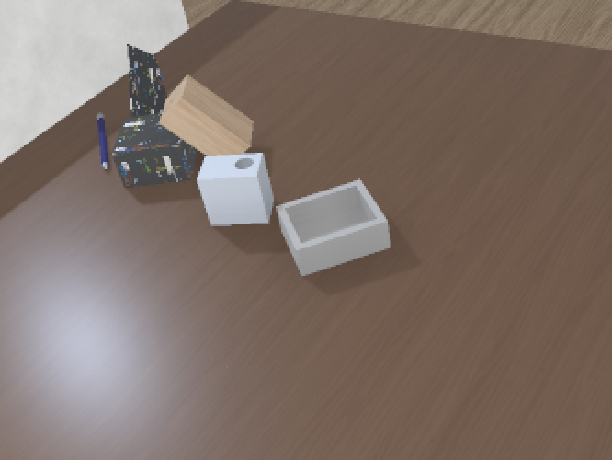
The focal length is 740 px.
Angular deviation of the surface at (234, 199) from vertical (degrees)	0
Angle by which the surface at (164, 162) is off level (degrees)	90
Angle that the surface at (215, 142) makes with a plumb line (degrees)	0
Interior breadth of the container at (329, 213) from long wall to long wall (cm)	5.5
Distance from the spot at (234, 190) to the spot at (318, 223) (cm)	9.0
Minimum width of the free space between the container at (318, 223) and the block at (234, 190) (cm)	2.0
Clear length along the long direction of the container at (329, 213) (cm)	7.4
